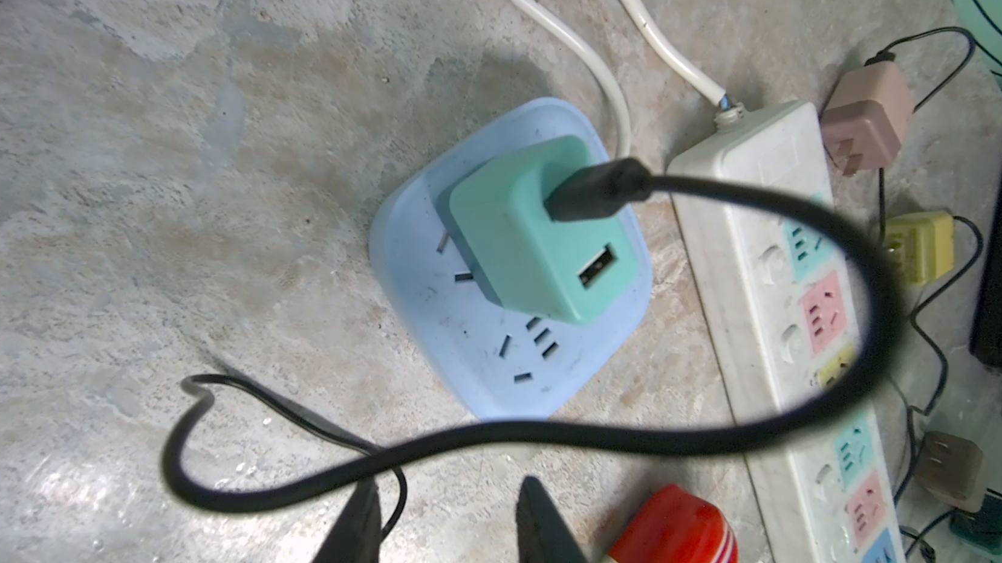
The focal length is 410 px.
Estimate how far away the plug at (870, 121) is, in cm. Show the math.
Actual span ≈ 5.6 cm
Edges: (843, 75), (892, 160)
Apparent span = √((892 − 843)² + (160 − 75)²) = 98 px
Depth = focal length × actual span / apparent span = 410 × 5.6 / 98 = 23.4 cm
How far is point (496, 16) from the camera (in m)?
0.168
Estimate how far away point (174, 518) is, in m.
0.134
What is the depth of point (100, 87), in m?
0.121
